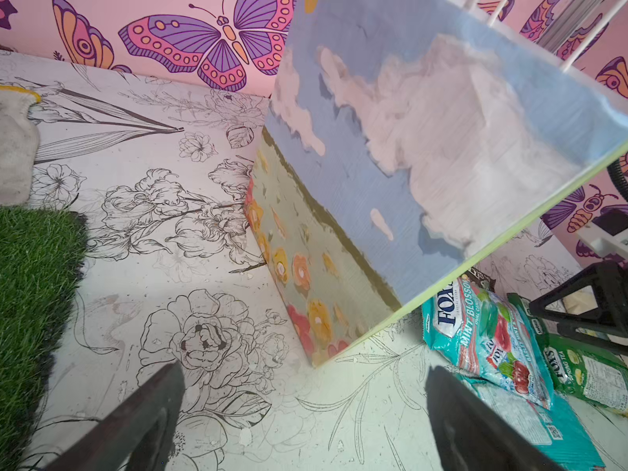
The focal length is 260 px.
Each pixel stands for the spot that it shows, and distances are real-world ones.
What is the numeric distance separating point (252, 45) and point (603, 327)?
61.7cm

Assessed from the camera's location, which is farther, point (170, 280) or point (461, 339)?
point (461, 339)

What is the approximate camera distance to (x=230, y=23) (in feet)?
1.487

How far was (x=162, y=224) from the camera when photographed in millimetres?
307

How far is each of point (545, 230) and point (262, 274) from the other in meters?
0.666

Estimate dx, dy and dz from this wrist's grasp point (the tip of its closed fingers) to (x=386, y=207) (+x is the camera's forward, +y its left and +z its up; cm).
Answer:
(5.8, -4.5, 6.4)

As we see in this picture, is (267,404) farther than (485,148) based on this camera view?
Yes

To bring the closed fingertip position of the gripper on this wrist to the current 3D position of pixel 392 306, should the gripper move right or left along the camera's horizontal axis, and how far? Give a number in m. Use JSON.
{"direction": "right", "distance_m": 0.053}

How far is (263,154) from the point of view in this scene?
0.927ft

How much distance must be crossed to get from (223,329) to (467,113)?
0.260 metres

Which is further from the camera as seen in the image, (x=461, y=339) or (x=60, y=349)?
(x=461, y=339)

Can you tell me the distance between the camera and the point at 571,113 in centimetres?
8.9

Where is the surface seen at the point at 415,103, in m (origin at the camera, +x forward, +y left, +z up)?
(0.125, -0.048, 0.059)

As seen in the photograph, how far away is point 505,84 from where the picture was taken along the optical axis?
99 millimetres

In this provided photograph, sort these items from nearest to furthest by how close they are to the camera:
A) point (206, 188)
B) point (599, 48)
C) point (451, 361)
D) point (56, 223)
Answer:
point (56, 223) → point (451, 361) → point (206, 188) → point (599, 48)

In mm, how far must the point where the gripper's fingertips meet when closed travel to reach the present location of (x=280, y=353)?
193

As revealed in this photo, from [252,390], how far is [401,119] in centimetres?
24.4

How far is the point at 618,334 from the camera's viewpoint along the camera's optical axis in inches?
10.04

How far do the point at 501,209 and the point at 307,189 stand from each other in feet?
0.450

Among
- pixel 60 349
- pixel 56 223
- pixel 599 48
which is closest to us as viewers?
pixel 60 349

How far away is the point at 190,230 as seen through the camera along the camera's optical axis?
1.036 ft

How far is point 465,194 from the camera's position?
4.68 inches

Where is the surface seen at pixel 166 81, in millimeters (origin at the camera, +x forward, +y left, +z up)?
(458, 264, 259)

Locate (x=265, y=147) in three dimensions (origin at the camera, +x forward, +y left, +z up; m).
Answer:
(0.274, 0.051, 0.087)

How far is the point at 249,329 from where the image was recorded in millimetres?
276

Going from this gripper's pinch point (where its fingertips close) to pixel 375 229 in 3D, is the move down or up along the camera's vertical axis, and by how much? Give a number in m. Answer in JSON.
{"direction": "up", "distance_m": 0.052}

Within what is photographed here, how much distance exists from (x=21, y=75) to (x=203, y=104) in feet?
0.800
